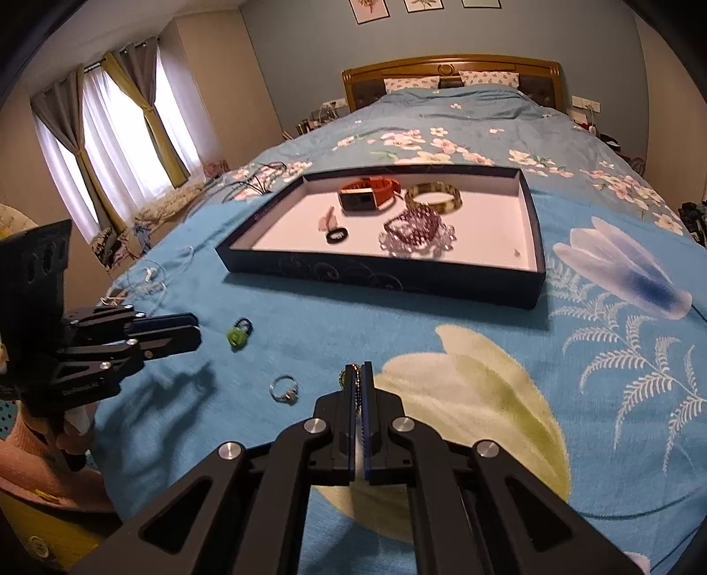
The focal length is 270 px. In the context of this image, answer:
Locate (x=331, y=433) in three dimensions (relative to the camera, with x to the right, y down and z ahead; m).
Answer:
(-0.007, 0.040, 0.079)

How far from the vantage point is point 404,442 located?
73 mm

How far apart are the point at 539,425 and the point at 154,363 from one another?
30.2cm

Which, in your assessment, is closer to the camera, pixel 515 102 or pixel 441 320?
pixel 441 320

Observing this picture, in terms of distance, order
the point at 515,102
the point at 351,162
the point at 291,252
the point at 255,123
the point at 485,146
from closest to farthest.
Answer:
the point at 291,252, the point at 351,162, the point at 485,146, the point at 515,102, the point at 255,123

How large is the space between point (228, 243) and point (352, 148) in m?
0.535

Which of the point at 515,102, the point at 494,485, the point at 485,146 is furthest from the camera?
the point at 515,102

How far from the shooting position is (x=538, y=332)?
0.140 meters

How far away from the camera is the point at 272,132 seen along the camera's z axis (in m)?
2.415

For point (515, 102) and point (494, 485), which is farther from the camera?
point (515, 102)

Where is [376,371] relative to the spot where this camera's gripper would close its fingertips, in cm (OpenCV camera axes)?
(1.1, 0.1, 2.5)

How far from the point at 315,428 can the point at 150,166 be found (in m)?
2.808

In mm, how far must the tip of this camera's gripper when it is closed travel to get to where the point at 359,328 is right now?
55

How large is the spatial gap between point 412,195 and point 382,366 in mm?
215

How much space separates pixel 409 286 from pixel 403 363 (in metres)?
0.059

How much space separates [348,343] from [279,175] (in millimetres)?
923

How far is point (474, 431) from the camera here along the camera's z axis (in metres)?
0.114

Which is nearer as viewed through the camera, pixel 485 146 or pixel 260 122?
pixel 485 146

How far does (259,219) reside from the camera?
0.308 metres

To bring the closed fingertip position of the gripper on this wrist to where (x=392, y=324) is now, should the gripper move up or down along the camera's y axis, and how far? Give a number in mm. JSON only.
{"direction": "up", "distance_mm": 25}

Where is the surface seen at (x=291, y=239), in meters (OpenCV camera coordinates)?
(-0.070, -0.074, 0.289)

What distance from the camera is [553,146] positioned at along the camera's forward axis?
2.067 ft

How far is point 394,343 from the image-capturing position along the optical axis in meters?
0.165

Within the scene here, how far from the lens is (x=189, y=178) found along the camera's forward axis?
2.056 m

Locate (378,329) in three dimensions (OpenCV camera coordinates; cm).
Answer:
(1.5, 1.5, 17.5)

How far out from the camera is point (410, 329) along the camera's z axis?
169 mm

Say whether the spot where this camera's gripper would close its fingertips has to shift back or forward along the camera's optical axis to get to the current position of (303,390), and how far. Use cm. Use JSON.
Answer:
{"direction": "forward", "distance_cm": 2.7}
